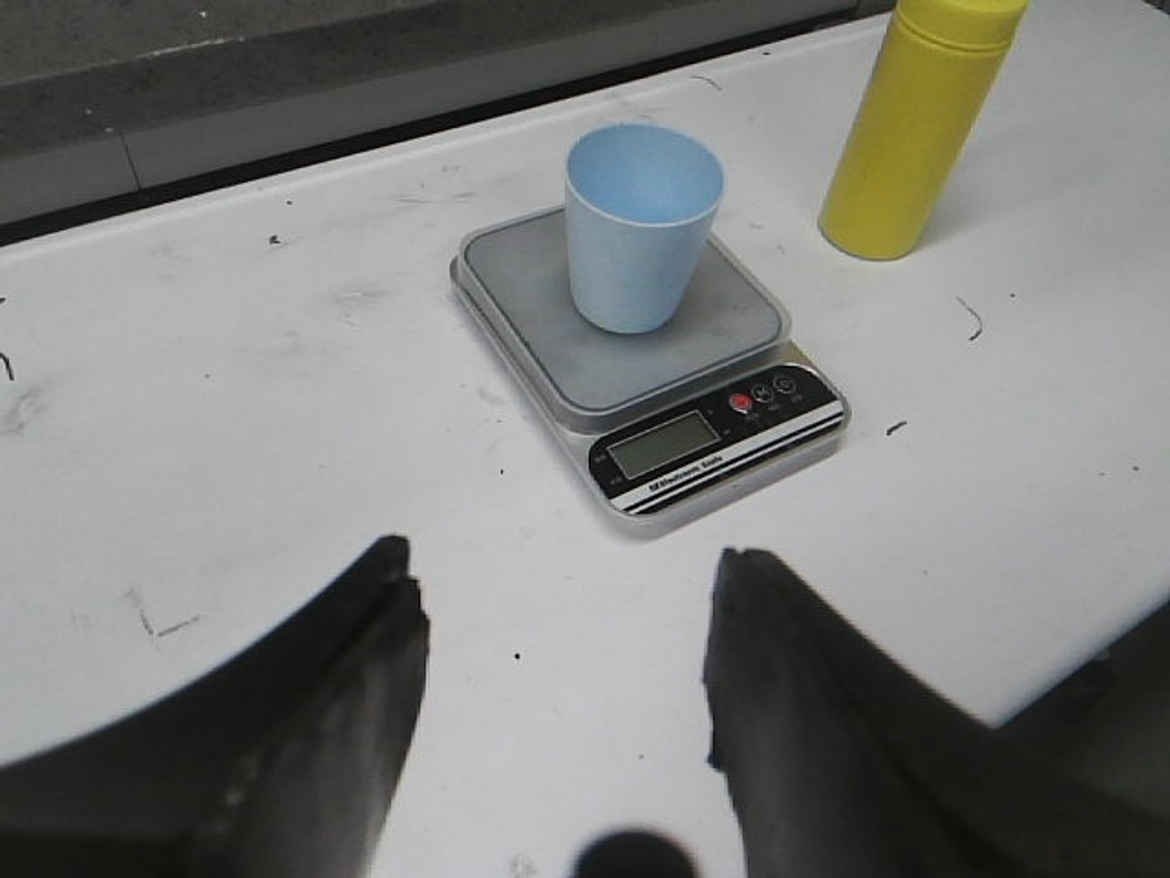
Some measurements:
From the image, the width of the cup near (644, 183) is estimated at 6.7 centimetres.
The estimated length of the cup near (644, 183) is 10.1 centimetres.
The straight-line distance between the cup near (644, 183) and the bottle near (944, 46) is 16.9 centimetres.
